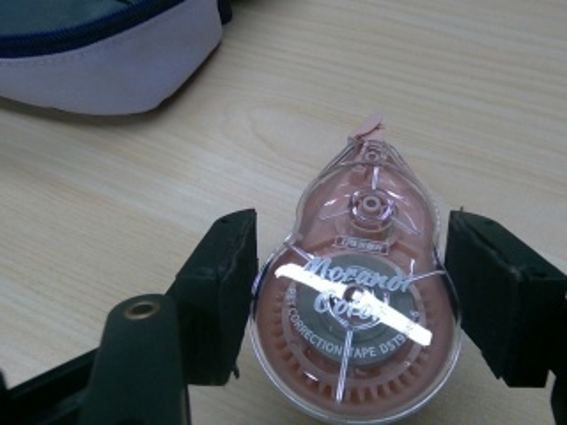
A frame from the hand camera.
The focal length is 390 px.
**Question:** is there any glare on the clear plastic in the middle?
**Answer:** yes, there's a bright white streak of reflected light across it.

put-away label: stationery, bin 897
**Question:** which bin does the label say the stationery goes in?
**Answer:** bin 897

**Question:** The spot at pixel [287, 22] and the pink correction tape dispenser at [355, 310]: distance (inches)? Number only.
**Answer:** 7.9

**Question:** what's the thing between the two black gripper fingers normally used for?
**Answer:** it's used to cover up writing mistakes on paper.

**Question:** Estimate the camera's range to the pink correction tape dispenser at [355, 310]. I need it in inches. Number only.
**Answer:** 3.2

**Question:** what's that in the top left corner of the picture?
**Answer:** it looks like a zippered fabric pouch or case.

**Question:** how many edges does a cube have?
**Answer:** a cube has 12 edges.

